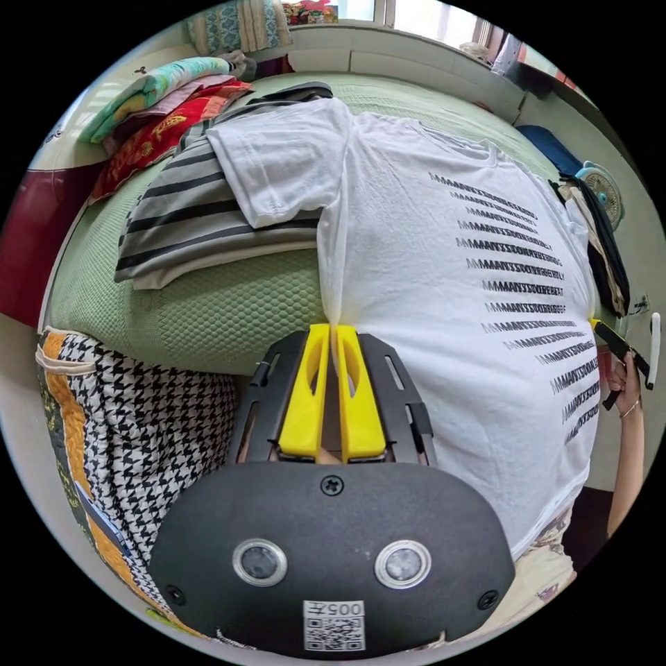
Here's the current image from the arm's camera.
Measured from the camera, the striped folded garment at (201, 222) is 6.2 inches away.
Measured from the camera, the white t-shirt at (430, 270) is 7.8 inches away.
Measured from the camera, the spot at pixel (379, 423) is 2.8 inches away.
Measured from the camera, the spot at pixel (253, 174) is 6.0 inches away.
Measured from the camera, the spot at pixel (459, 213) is 8.2 inches away.
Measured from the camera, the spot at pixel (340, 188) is 6.7 inches away.
